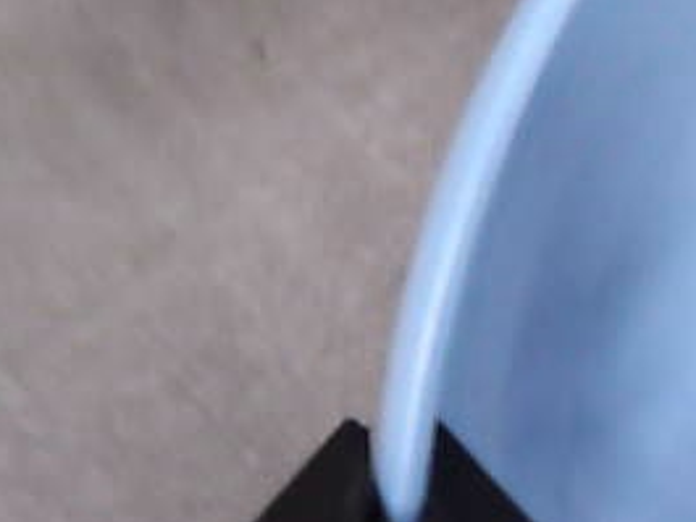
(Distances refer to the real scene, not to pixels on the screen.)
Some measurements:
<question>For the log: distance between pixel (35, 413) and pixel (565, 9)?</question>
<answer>22.9 centimeters</answer>
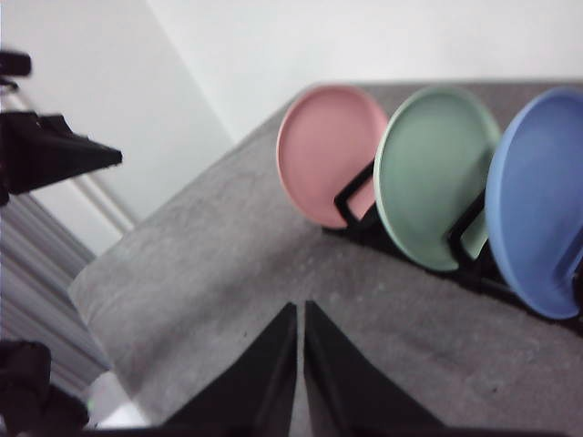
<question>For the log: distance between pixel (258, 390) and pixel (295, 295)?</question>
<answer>48.9 centimeters</answer>
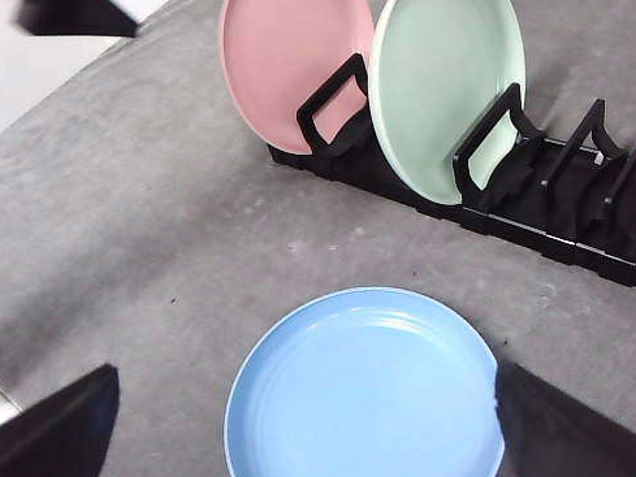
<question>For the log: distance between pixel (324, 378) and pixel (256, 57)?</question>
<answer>31.3 centimeters</answer>
